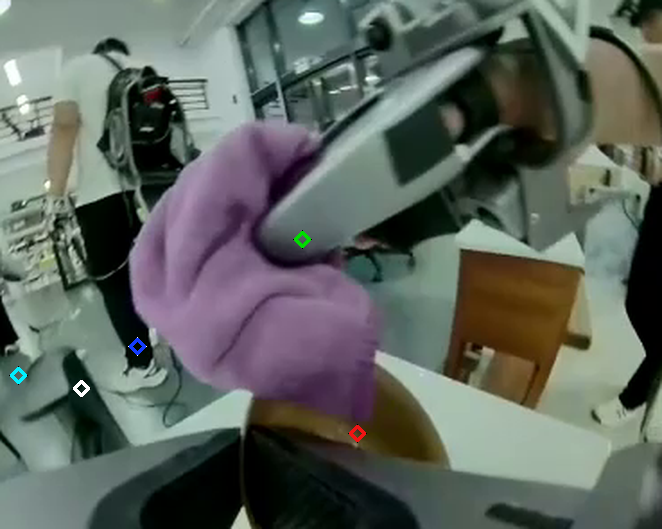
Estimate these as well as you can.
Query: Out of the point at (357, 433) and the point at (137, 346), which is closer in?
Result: point at (357, 433)
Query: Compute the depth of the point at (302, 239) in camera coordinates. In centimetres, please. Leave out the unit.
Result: 10.1
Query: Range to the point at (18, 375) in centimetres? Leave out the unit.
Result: 85.8
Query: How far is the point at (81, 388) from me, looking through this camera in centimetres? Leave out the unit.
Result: 12.8
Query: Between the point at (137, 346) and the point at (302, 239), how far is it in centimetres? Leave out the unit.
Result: 124.1
